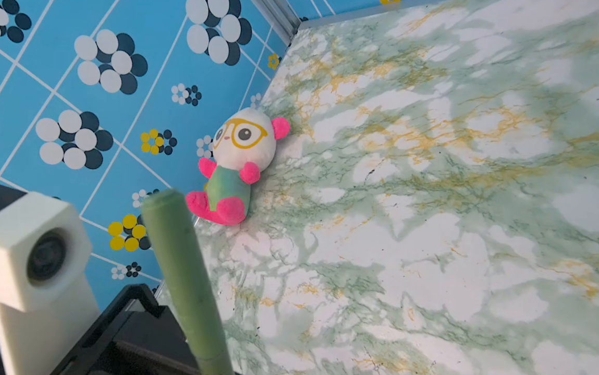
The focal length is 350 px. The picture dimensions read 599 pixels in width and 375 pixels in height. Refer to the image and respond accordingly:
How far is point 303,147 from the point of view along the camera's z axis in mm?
570

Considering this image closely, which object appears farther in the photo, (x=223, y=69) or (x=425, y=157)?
(x=223, y=69)

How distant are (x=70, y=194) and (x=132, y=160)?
124 millimetres

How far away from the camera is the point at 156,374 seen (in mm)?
149

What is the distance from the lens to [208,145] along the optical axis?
28.93 inches

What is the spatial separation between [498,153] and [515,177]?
31 millimetres

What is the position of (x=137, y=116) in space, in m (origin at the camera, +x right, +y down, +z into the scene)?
(-0.301, -0.123, 0.624)

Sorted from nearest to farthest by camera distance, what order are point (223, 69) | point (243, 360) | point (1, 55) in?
1. point (243, 360)
2. point (1, 55)
3. point (223, 69)

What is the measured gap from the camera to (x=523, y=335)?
11.90 inches

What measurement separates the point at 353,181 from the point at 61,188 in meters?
0.487

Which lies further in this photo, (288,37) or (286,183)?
(288,37)

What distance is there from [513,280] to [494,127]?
0.156 m

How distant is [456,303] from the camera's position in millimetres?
341

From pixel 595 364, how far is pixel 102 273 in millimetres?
694

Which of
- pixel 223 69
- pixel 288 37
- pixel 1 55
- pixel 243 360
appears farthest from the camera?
pixel 288 37

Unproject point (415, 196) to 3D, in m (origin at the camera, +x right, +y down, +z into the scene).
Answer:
(0.126, 0.011, 0.417)

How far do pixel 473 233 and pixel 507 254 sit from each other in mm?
34

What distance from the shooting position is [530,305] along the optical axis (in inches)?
12.22

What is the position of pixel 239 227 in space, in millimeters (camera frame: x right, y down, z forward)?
(-101, 64, 575)

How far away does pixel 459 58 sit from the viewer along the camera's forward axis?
1.556 feet

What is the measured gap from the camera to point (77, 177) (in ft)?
1.872

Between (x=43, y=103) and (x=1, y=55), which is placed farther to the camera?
(x=43, y=103)

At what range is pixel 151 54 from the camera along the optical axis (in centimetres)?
62.4
